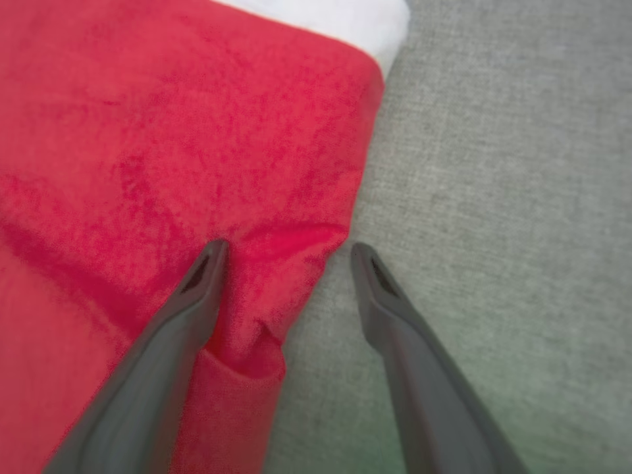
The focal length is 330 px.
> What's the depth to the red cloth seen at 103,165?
4.6 inches
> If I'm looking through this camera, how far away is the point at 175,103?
4.7 inches
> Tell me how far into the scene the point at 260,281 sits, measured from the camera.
3.8 inches
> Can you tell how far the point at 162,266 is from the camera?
4.1 inches
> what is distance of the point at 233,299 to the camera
3.8 inches
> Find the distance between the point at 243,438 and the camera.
3.4 inches
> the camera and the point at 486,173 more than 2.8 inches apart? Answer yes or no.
yes
